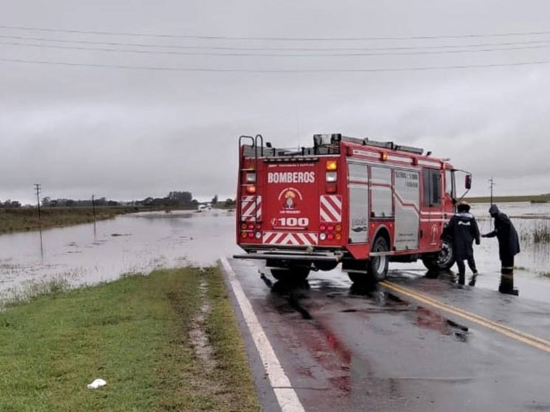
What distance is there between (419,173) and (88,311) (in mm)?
9006

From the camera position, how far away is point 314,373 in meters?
6.21

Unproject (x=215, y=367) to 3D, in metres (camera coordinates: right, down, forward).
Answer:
(-0.61, 1.66, 6.39)

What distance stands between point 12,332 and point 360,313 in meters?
5.15

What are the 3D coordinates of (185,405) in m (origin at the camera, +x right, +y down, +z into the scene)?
(-0.73, 1.63, 5.08)

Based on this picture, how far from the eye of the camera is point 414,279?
14689mm

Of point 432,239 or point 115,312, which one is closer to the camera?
point 115,312

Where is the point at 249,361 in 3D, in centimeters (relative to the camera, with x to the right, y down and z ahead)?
(-28, 166, 664)

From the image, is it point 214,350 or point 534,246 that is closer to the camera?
point 214,350

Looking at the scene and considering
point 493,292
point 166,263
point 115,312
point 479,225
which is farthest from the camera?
point 479,225

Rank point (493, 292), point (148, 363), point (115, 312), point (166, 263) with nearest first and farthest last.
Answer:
point (148, 363)
point (115, 312)
point (493, 292)
point (166, 263)

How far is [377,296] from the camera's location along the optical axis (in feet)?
38.4

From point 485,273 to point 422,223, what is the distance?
2.15 m

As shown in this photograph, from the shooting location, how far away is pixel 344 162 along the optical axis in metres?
12.7

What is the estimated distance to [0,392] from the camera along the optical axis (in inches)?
215

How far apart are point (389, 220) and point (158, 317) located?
6.74m

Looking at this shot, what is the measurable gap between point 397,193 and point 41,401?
35.6 feet

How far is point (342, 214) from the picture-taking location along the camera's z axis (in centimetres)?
1271

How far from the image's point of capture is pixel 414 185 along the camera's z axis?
1550 cm

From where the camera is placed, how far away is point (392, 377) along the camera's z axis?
6.04m

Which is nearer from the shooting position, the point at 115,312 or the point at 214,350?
the point at 214,350

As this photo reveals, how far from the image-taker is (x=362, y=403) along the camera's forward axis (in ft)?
17.2

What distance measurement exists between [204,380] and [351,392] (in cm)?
138
